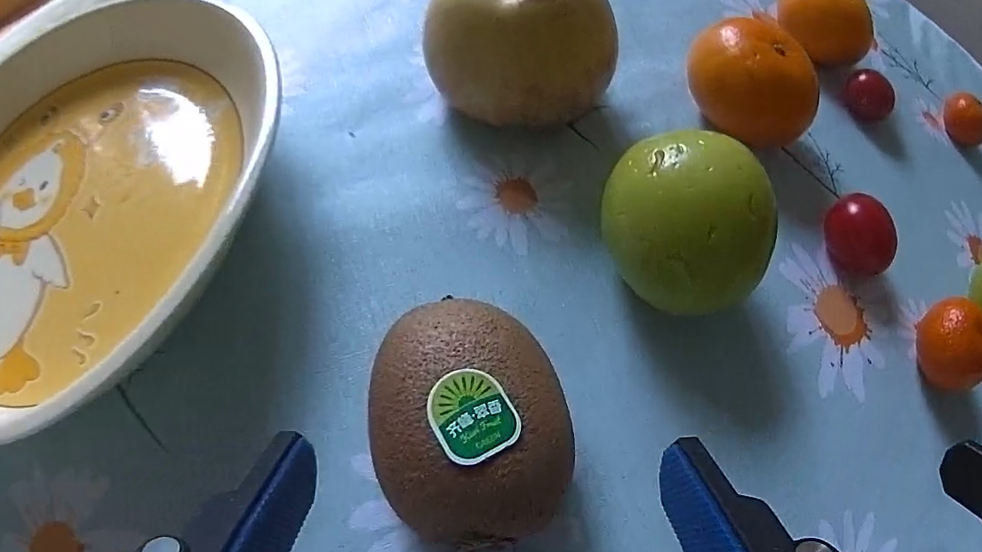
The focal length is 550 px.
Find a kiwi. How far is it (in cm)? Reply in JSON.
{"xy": [467, 413], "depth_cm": 11.6}
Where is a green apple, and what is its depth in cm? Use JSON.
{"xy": [689, 201], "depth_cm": 13.5}
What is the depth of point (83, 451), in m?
0.133
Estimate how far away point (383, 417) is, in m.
0.122
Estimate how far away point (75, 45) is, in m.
0.181
